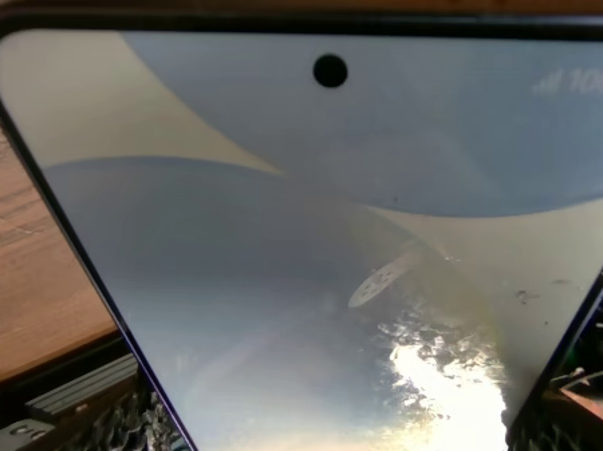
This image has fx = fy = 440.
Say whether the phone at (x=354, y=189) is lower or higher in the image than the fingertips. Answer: Higher
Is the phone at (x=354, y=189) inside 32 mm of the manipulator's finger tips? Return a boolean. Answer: False
